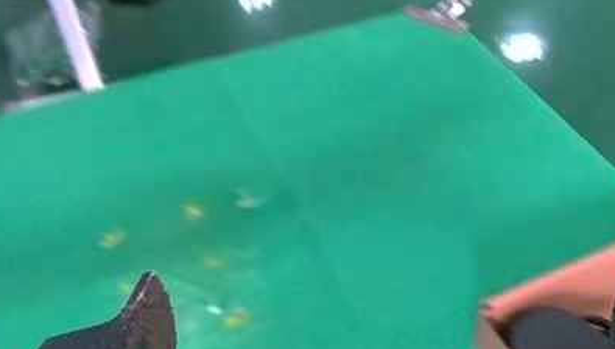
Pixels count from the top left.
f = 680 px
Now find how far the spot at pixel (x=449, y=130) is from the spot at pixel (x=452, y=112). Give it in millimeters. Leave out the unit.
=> 26
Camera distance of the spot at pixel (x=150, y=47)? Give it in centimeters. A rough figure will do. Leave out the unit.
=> 214
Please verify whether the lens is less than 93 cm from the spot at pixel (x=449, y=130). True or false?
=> True
